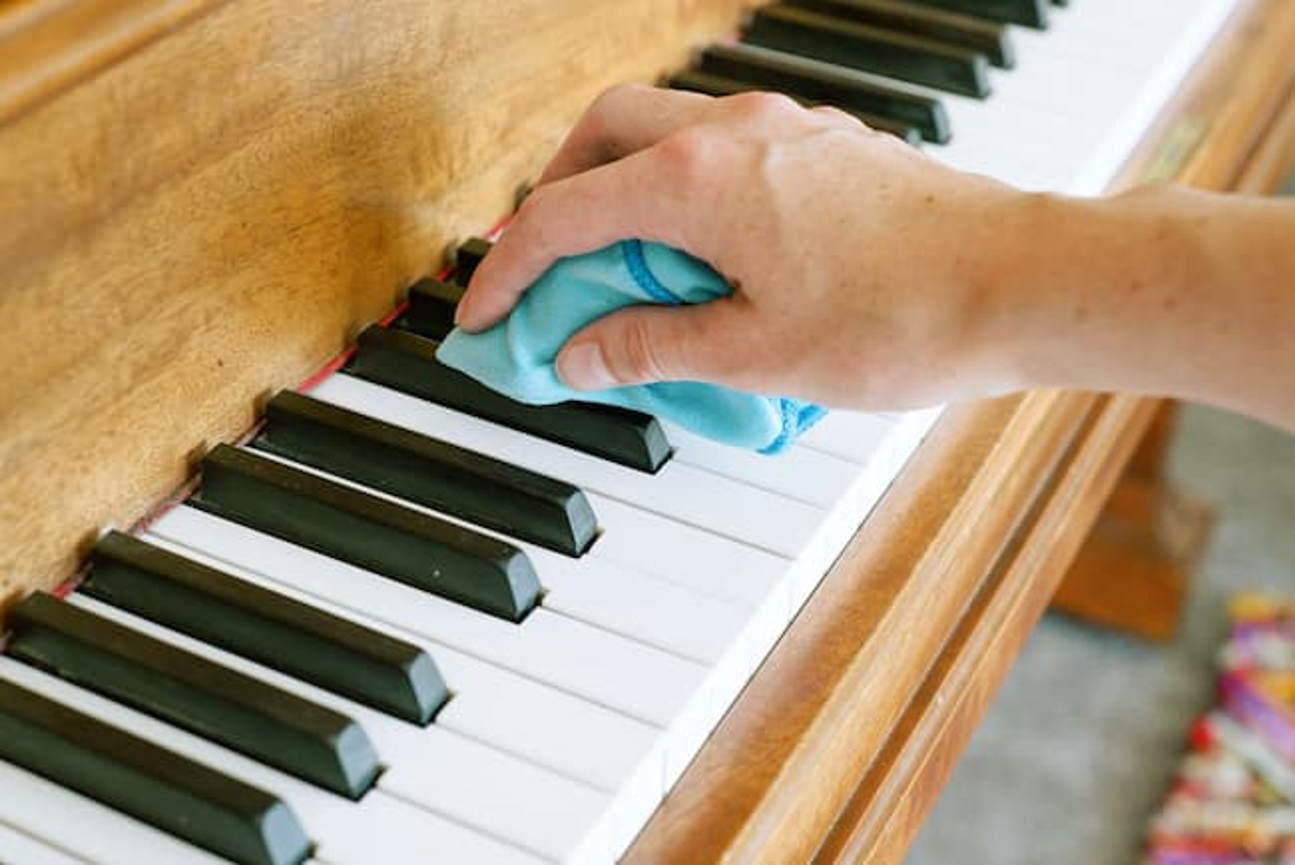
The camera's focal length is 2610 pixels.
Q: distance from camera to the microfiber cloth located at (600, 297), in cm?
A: I'd estimate 62.9 centimetres.
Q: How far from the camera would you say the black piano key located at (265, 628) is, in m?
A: 0.596 metres, roughly.
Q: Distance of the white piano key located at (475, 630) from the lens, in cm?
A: Maybe 60.3 centimetres.
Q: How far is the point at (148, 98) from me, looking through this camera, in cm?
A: Looks like 59.5 centimetres.
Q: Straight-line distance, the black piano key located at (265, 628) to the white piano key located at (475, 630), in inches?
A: About 1.9 inches.
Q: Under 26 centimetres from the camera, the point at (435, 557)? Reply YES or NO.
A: NO.
